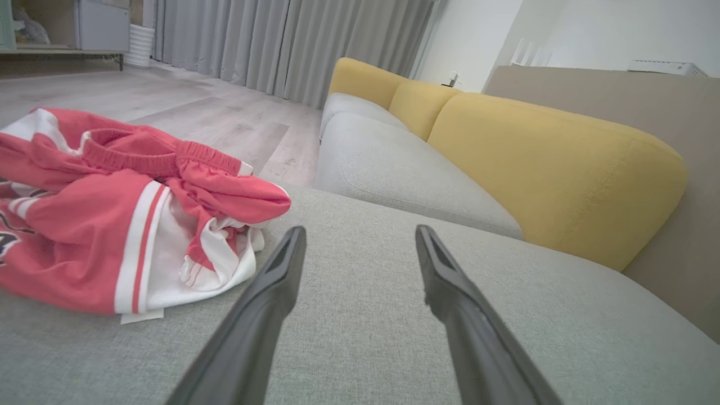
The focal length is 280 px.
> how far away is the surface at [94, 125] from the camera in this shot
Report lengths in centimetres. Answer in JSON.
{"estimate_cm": 22.1}
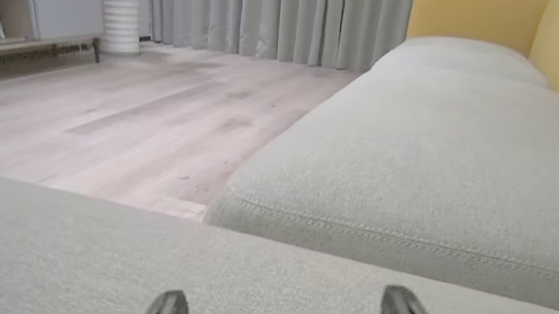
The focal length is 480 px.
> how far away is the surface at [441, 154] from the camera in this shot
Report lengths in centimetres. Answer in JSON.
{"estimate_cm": 61.5}
